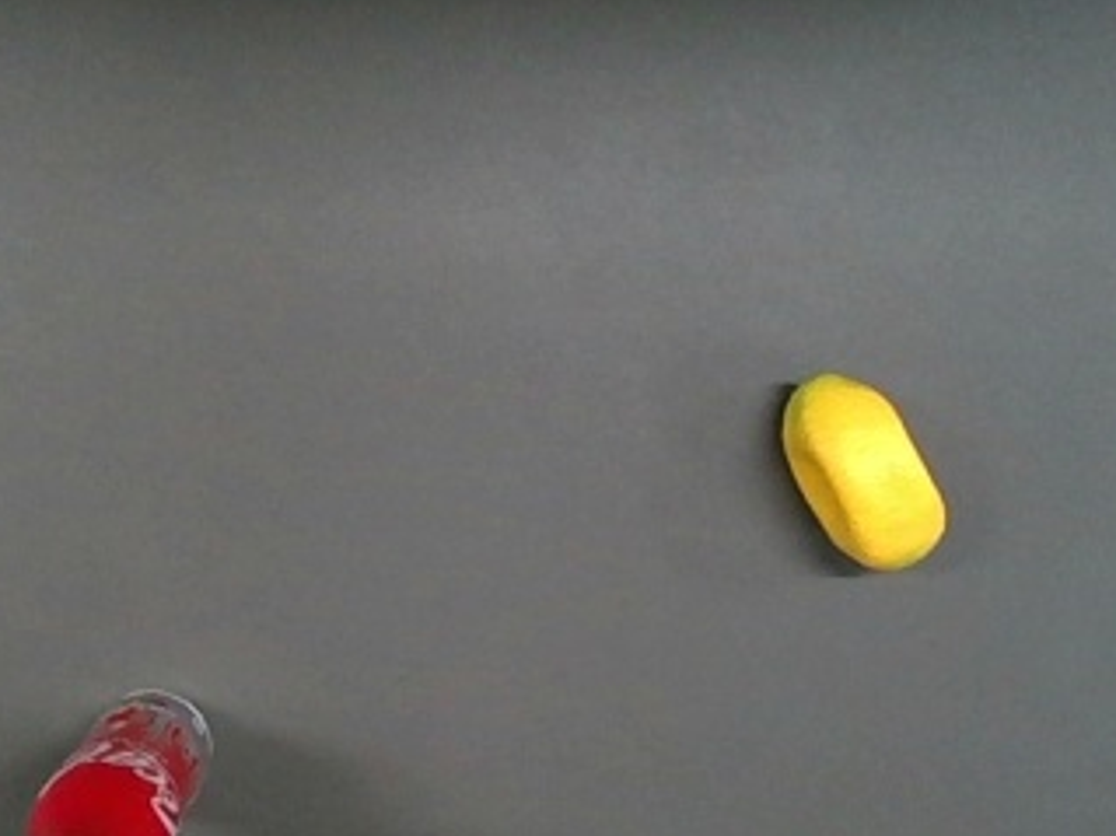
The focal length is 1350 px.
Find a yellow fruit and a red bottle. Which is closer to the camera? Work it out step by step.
Yellow fruit: at (851, 456), depth ~ 53.7 cm
Red bottle: at (106, 816), depth ~ 47.5 cm
Depths: 47.5 < 53.7
Closer: red bottle
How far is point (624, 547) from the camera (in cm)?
59.6
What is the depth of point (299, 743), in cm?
61.0
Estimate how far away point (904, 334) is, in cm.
58.3
